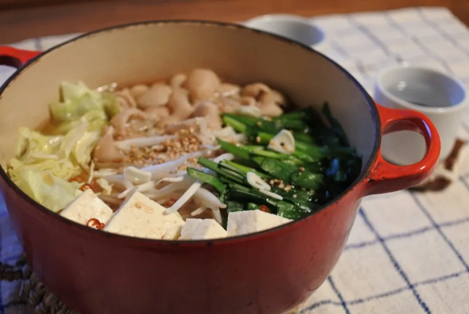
A string stretched from point (269,129) to the cubed tofu at pixel (145,219) would measure 13.8 cm.
A string stretched from the small white dish at pixel (423,100) to the pot's side handle at pixel (406,173) would measure 21.4 cm.
A string stretched from the simmering soup at pixel (183,159) to point (128,264) would measure 13.3 cm.
A string stretched from point (460,176) to point (88,74) would measure 28.9 cm.
Between the cubed tofu at pixel (145,219) and point (88,74), the lens is nearest to the cubed tofu at pixel (145,219).
Looking through the camera, the pot's side handle at pixel (406,173) is about 35.2 cm away.
Point (128,264) sits 31.7 cm from the camera.
Given the small white dish at pixel (423,100) and the simmering soup, the farther one from the lens is the small white dish.
